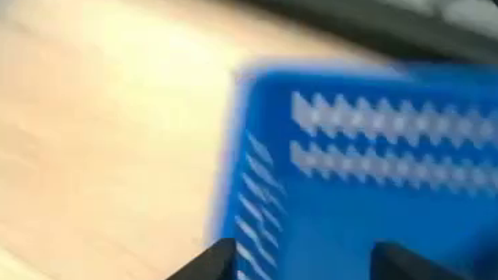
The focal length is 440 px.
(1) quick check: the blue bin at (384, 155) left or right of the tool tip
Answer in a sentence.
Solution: I'd say right.
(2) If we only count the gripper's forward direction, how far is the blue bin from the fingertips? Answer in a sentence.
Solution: That'd be 6.0 cm.
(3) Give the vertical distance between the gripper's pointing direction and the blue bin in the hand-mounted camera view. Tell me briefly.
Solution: Should be 0.7 cm up.
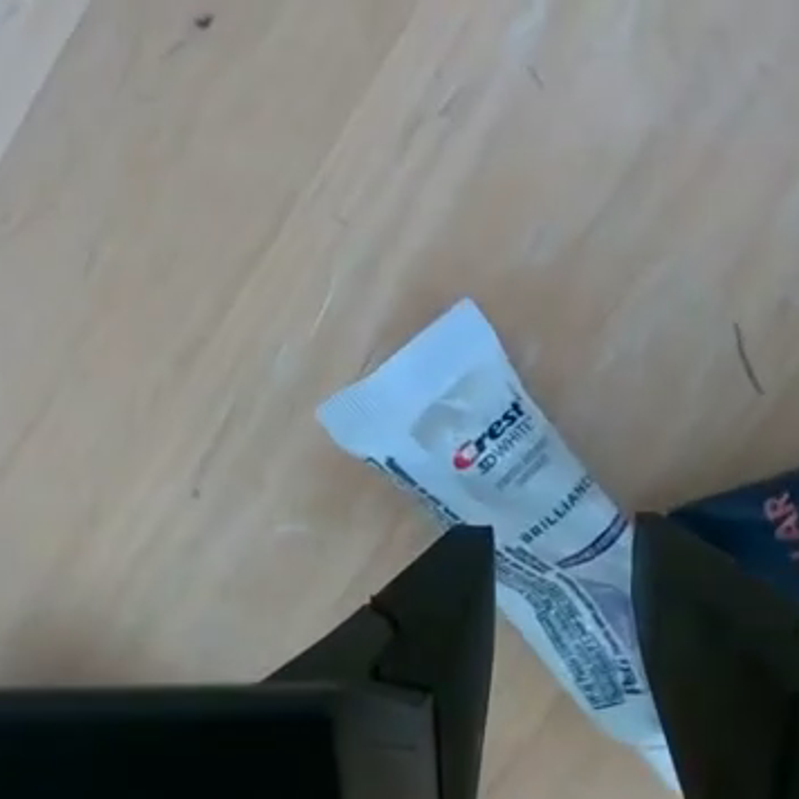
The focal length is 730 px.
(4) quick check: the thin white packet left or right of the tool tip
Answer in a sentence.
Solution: I'd say left.
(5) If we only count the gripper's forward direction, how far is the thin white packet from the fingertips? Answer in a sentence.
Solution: That'd be 2.0 cm.
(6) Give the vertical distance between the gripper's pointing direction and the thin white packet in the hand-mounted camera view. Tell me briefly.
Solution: Should be 1.2 cm up.
